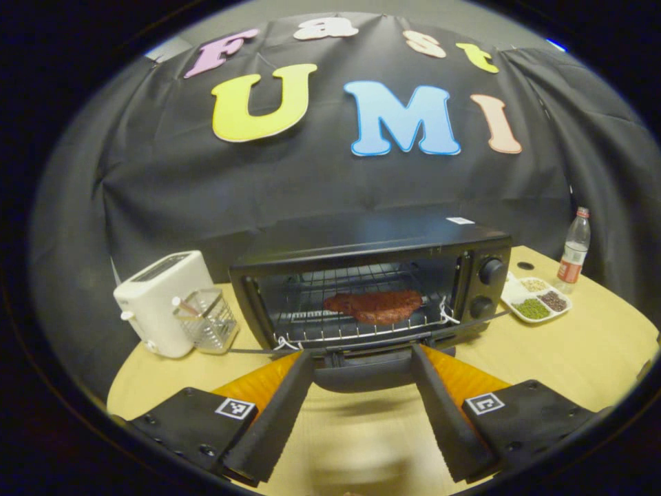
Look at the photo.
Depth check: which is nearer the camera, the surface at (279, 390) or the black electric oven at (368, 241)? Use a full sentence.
Of the surface at (279, 390) and the black electric oven at (368, 241), the lower depth value goes to the surface at (279, 390).
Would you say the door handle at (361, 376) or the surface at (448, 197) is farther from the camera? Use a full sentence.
Of the door handle at (361, 376) and the surface at (448, 197), the more distant from the viewpoint is the surface at (448, 197).
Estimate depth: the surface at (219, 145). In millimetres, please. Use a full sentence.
The camera sees the surface at (219, 145) at a depth of 525 millimeters.
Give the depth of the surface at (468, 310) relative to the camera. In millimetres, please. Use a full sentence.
The range from the camera to the surface at (468, 310) is 261 millimeters.
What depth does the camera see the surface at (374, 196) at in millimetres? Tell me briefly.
The surface at (374, 196) sits 601 millimeters from the camera.
